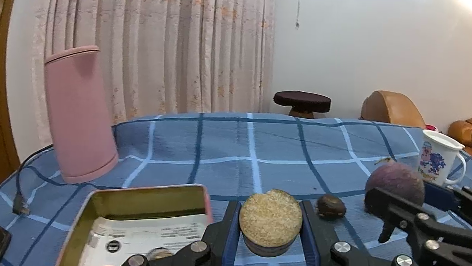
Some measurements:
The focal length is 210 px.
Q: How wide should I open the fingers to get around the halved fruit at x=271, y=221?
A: 32 mm
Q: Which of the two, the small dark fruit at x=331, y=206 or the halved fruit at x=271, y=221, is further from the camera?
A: the small dark fruit
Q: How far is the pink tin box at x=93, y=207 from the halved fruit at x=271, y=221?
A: 221 mm
